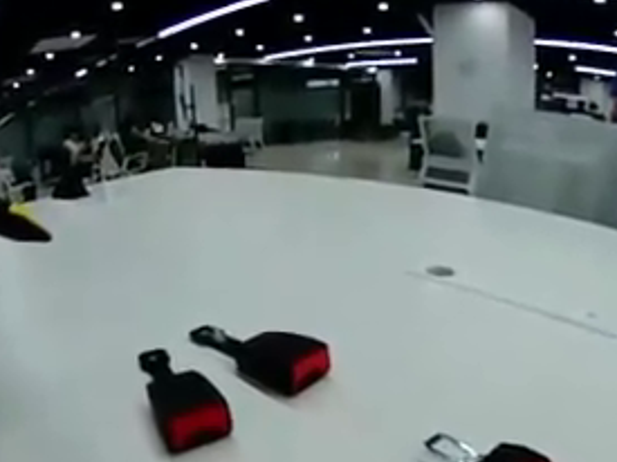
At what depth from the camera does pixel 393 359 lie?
404 millimetres

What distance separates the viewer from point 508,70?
15.850ft

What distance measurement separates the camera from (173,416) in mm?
284

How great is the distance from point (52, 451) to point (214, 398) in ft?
0.436

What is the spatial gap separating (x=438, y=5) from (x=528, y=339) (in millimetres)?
5719

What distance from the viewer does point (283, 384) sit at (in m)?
0.348

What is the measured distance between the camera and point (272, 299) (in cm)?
54.5

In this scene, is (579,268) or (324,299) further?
(579,268)

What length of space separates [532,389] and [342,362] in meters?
0.170

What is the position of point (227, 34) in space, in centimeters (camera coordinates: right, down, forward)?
(-110.7, -287.7, 634.0)

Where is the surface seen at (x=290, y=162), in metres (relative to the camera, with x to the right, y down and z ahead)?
(-0.212, -0.841, 5.730)

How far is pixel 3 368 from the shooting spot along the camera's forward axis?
15.69 inches

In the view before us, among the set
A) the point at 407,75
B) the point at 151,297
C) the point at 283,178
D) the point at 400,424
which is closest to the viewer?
the point at 400,424

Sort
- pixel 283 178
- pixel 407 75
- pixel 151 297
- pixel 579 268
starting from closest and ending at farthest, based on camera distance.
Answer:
pixel 151 297 < pixel 579 268 < pixel 283 178 < pixel 407 75

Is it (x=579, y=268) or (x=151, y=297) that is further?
(x=579, y=268)

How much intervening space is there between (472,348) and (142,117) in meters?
6.550

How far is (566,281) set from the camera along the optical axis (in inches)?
23.51

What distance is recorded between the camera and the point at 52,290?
0.615 m

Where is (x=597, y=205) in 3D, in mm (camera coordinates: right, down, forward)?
(687, -98, 986)

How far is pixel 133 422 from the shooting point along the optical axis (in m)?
0.319

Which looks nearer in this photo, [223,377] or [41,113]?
[223,377]

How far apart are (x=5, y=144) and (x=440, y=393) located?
269.32 inches

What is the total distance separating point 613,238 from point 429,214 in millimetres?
402
